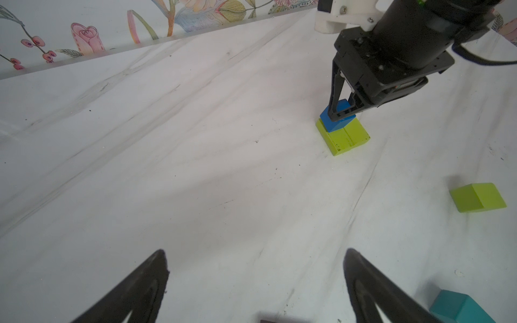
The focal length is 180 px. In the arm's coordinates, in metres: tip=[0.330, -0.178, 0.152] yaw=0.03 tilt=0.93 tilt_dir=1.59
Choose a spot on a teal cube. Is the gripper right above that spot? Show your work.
Teal cube: at (455, 307)
Spot straight below the gripper: (253, 258)
Error right in the picture: about 0.208 m
Error up in the picture: about -0.044 m
Picture right, in the arm's axes = (cos(yaw), sin(yaw)) = (cos(0.03), sin(0.03)) = (1.000, 0.030)
Picture up, in the arm's axes = (-sin(yaw), cos(yaw)) = (-0.030, 1.000)
Move = error right * picture right + error up * picture up = 0.208 * (1.000, 0.030) + (-0.044) * (-0.030, 1.000) = (0.209, -0.038) m
Goal = tip + move = (0.330, -0.178) + (0.209, -0.038) = (0.539, -0.216) m
Length of the move = sqrt(0.209^2 + (-0.038)^2) = 0.212 m
Lined up (within 0.02 m)? 0.212 >= 0.02, so no
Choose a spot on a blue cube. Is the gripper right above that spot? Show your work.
Blue cube: at (331, 126)
Spot straight below the gripper: (253, 258)
Error right in the picture: about 0.117 m
Error up in the picture: about 0.161 m
Picture right, in the arm's axes = (cos(yaw), sin(yaw)) = (cos(0.03), sin(0.03)) = (1.000, 0.030)
Picture up, in the arm's axes = (-sin(yaw), cos(yaw)) = (-0.030, 1.000)
Move = error right * picture right + error up * picture up = 0.117 * (1.000, 0.030) + 0.161 * (-0.030, 1.000) = (0.112, 0.165) m
Goal = tip + move = (0.330, -0.178) + (0.112, 0.165) = (0.442, -0.013) m
Length of the move = sqrt(0.112^2 + 0.165^2) = 0.199 m
Lined up (within 0.02 m)? 0.199 >= 0.02, so no
